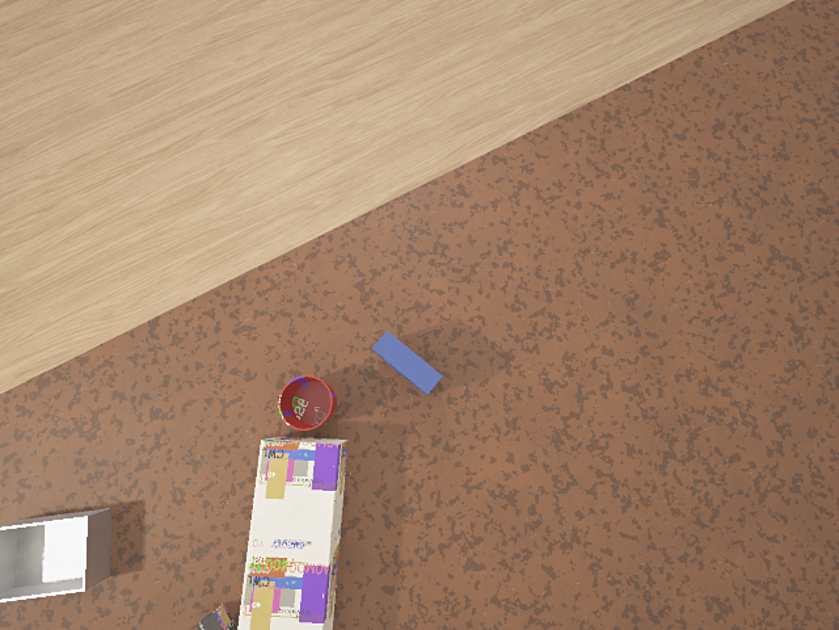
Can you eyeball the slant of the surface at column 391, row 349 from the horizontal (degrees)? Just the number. 0
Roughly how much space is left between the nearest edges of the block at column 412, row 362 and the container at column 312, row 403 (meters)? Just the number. 0.06
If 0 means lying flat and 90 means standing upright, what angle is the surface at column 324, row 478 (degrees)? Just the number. 0
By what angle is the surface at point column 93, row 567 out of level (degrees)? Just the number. 90
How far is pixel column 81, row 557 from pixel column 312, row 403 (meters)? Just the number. 0.27
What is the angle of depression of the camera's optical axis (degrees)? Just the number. 78
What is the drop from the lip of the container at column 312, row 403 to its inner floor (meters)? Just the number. 0.03
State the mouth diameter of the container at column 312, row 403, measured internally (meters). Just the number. 0.05
